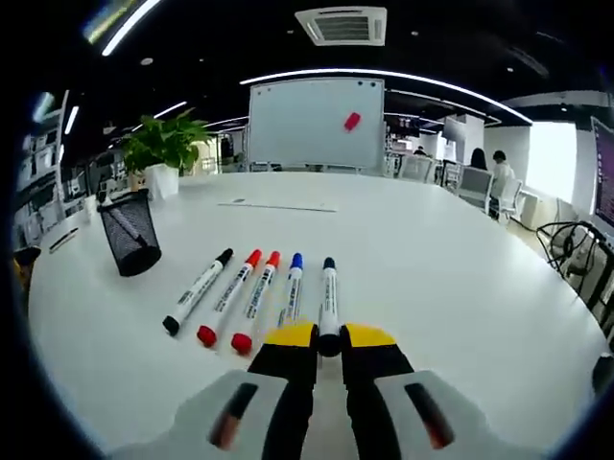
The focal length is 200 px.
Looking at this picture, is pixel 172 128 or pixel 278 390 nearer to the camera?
pixel 278 390

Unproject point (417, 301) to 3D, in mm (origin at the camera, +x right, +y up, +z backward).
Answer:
(93, -64, -170)

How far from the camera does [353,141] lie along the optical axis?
1.112 metres

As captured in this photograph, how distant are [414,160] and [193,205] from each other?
2338mm

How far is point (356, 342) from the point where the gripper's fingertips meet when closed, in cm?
4.2

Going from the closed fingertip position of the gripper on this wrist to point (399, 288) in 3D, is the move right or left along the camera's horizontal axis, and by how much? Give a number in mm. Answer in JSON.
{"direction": "right", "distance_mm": 69}

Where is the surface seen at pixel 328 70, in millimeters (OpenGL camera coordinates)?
(148, 3128, -2906)

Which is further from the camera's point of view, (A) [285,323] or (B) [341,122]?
(B) [341,122]

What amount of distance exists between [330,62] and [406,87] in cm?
206.8

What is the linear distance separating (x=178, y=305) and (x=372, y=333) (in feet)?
0.505

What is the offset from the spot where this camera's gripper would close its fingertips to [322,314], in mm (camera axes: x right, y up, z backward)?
(-10, 1, -1)

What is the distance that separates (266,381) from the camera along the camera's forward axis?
0.053 metres

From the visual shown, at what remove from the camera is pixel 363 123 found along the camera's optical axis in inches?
41.47

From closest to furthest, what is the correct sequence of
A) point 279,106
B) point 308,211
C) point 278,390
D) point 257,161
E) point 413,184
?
1. point 278,390
2. point 308,211
3. point 413,184
4. point 279,106
5. point 257,161

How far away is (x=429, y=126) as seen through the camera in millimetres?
4944

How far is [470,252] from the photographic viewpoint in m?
0.254

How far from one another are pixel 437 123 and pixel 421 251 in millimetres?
6728

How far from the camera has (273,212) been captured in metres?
0.399

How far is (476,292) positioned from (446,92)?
213.84 inches

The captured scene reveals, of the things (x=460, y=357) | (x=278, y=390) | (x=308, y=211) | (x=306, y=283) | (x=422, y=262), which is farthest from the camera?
(x=308, y=211)

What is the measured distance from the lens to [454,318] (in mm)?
143

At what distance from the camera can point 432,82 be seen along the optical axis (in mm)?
2789

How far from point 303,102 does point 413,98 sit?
5.163 m

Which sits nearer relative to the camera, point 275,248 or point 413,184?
point 275,248

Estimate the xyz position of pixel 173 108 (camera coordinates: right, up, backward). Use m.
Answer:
(-3.788, 3.232, -3.363)

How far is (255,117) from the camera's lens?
1.167m

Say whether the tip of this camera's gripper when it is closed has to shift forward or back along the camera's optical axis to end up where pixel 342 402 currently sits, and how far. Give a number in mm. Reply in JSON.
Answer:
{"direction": "back", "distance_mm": 39}
